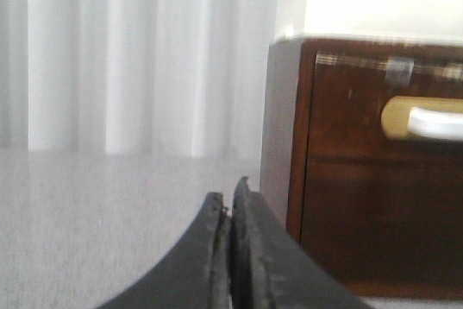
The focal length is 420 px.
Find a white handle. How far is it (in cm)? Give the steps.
Pixel: (427, 123)
Edges: (458, 140), (461, 113)
Apparent size = √((461 − 458)² + (140 − 113)²) = 27 px
Real size ≈ 1.9 cm
Distance from the camera = focal length × real size ÷ apparent size = 420 × 1.9 ÷ 27 = 29.6 cm
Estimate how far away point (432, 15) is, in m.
0.331
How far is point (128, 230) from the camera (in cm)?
46.5
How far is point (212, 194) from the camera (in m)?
0.118
